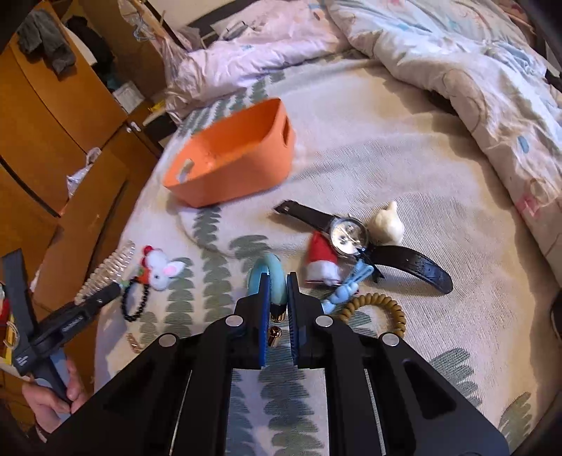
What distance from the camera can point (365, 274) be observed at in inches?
6.22

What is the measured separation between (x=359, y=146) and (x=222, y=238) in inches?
7.88

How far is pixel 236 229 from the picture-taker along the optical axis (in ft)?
0.830

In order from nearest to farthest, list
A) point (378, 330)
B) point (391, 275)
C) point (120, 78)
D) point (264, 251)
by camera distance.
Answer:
point (378, 330), point (391, 275), point (264, 251), point (120, 78)

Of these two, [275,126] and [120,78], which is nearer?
[275,126]

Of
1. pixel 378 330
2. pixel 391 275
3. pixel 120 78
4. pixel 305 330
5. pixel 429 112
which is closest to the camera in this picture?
pixel 305 330

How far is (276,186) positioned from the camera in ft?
0.907

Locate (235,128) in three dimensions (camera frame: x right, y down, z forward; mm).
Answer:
(-71, -162, 336)

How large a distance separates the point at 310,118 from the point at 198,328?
0.357 metres

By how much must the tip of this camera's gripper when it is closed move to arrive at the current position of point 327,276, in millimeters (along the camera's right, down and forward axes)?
(38, 4, 35)

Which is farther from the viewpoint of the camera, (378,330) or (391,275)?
(391,275)

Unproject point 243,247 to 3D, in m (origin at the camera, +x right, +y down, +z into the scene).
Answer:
(-0.036, 0.023, 0.225)

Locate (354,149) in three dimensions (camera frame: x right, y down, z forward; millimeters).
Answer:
(95, -93, 245)

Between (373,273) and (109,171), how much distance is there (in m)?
1.150

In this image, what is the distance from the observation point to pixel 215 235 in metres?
0.259

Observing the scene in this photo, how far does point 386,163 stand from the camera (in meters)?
0.224

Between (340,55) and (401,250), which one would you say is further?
(340,55)

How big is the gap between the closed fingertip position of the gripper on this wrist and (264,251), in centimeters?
8.8

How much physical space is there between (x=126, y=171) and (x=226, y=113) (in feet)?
2.558

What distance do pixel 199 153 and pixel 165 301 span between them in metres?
0.259

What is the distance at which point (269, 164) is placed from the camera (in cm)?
24.0

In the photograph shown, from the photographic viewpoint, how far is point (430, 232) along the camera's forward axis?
16.5 centimetres

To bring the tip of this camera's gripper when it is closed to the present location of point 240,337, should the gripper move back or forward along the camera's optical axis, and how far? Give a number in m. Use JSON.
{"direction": "back", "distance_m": 0.057}

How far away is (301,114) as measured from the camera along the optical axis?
36.1 centimetres

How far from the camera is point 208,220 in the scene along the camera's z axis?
11.29 inches

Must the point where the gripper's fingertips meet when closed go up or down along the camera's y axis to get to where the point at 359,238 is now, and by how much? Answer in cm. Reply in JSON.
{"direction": "up", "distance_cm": 2.5}

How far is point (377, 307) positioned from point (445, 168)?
0.172m
